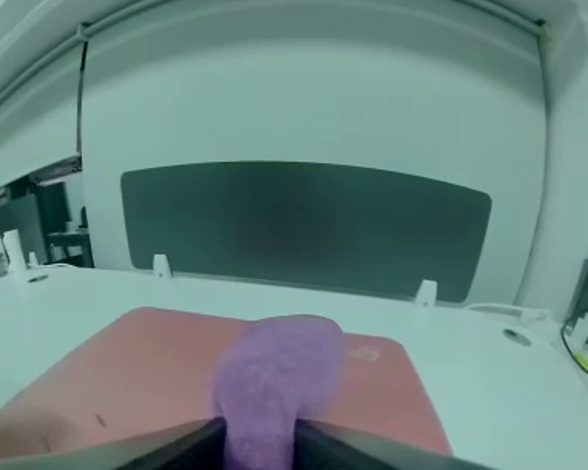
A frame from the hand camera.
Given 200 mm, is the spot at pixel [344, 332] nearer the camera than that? No.
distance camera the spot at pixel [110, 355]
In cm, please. The camera is 20.6 cm from the spot at pixel [110, 355].
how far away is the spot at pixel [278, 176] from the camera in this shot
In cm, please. 44.7 cm, roughly.
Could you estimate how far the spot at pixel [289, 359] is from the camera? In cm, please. About 10.0 cm.
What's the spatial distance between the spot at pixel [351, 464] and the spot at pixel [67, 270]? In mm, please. Roughly 849 mm.
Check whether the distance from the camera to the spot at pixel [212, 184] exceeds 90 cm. No.
